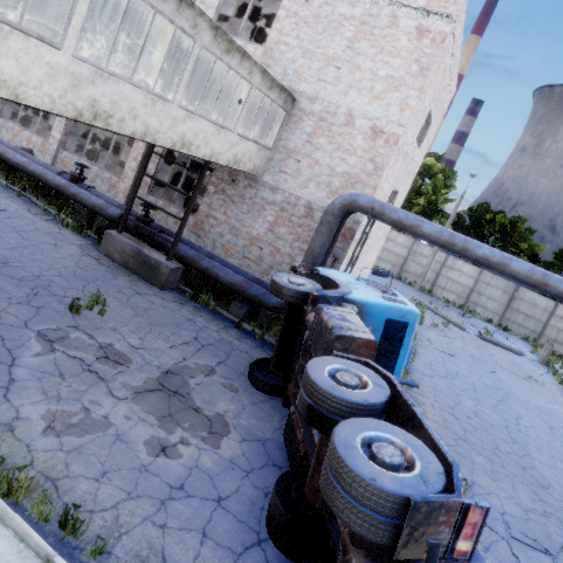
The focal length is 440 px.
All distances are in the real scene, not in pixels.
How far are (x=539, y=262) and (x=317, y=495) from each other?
42.8 m

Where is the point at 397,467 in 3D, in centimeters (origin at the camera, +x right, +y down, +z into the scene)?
(127, 200, 516)

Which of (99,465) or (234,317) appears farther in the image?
(234,317)

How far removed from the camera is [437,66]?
1433 centimetres

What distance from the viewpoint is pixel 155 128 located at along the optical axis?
944 cm

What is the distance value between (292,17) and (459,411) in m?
15.0

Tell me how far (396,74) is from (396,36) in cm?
129

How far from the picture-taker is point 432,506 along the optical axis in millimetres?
4682

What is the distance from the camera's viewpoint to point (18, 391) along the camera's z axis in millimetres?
7567

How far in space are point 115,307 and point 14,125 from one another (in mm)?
14368

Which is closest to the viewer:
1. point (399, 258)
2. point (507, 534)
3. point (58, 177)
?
point (507, 534)

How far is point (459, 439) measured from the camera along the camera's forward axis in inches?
532

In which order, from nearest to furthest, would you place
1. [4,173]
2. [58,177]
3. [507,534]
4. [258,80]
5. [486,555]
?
[486,555], [507,534], [258,80], [58,177], [4,173]

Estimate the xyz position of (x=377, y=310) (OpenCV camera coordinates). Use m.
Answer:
(2.25, 0.60, 10.57)

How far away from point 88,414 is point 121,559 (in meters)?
2.64

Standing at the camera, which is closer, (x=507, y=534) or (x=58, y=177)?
(x=507, y=534)

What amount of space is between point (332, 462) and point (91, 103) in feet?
23.1

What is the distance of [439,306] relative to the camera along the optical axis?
34.3 metres

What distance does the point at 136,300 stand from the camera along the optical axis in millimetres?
12689

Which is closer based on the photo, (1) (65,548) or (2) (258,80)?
(1) (65,548)

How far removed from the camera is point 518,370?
25159mm

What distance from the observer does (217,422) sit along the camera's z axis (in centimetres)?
919

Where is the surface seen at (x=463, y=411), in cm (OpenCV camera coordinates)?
(614, 426, 1573)
